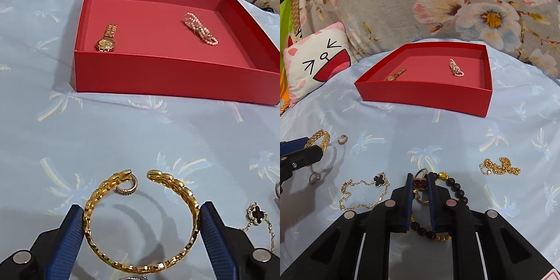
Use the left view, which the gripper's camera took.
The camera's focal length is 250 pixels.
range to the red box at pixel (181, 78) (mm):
233
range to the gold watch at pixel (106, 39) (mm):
290
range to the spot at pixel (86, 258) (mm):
133
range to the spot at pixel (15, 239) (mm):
131
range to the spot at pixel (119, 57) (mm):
208
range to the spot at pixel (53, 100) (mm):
222
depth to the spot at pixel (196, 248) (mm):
148
